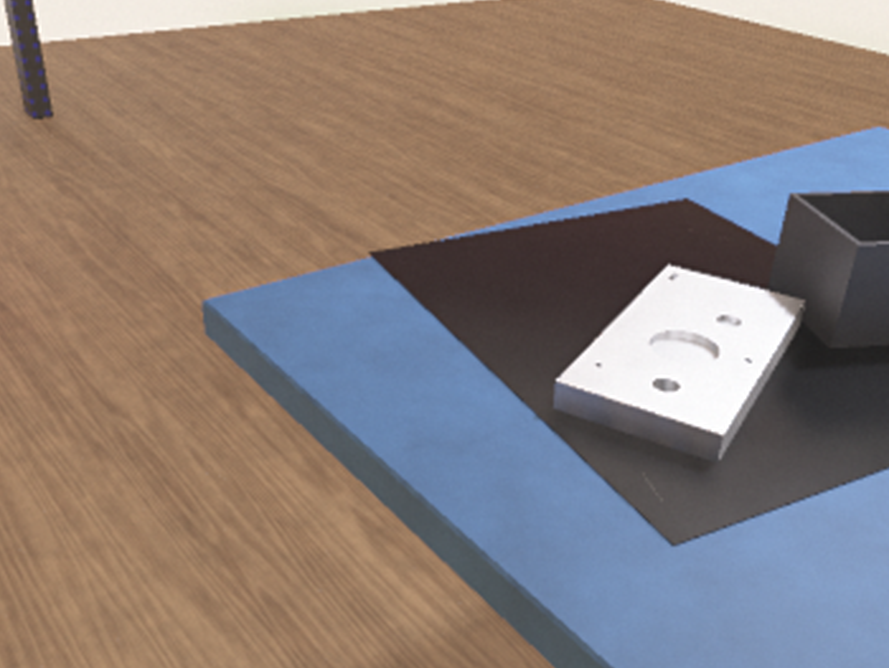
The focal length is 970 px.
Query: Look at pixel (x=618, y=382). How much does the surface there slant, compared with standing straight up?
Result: 90 degrees
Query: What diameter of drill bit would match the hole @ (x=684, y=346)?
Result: 4.4 cm
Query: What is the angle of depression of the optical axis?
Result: 29 degrees
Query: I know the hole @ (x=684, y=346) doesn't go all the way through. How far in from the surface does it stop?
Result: 0.6 cm
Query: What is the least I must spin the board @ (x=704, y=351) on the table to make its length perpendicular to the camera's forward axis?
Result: 59 degrees
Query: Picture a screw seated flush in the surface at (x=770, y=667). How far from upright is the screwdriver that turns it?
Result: 0 degrees
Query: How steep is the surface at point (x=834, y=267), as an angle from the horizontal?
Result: 90 degrees
